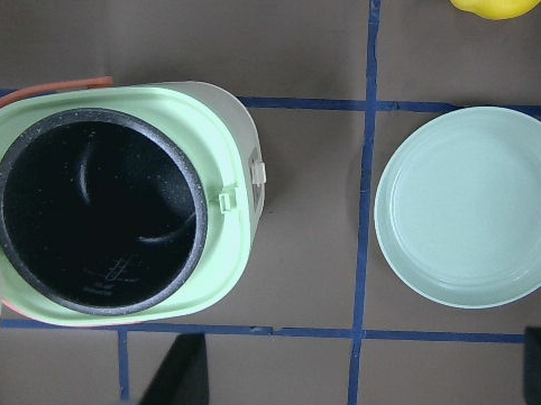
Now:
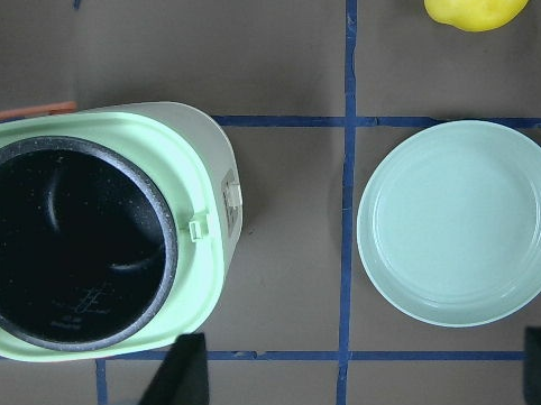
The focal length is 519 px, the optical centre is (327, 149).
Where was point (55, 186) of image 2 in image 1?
[86, 160]
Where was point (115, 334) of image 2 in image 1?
[145, 300]
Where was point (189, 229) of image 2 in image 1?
[218, 201]
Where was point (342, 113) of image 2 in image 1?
[363, 97]
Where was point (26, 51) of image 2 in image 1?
[59, 29]
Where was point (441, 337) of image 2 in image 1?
[453, 318]
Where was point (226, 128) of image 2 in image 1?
[250, 109]
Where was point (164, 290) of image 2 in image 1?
[193, 258]
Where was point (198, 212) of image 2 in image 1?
[227, 185]
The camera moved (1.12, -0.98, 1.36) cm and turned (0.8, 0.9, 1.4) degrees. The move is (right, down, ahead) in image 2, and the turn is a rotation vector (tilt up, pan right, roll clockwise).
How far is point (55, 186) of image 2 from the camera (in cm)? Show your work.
Same point in image 1: (86, 160)
Lens distortion: small
Corrected for the turn = (86, 160) rotated by (-0.8, -0.9, -1.4) degrees = (76, 173)
Shift in x = 76 - 55 = 21 px
Pixels from centre = 76 - 327 = -251 px
Depth = (focal length * move right - pixels from centre * move ahead) / shift = (519 * 1.12 - (-251) * 1.36) / 21 = (581.28 - (-341.36)) / 21 = 922.64 / 21 = 43.9 cm
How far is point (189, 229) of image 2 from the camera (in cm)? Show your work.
Same point in image 1: (218, 201)
Lens distortion: small
Corrected for the turn = (218, 201) rotated by (-0.8, -0.9, -1.4) degrees = (211, 211)
Shift in x = 211 - 189 = 22 px
Pixels from centre = 211 - 327 = -116 px
Depth = (focal length * move right - pixels from centre * move ahead) / shift = (519 * 1.12 - (-116) * 1.36) / 22 = (581.28 - (-157.76)) / 22 = 739.04 / 22 = 33.6 cm
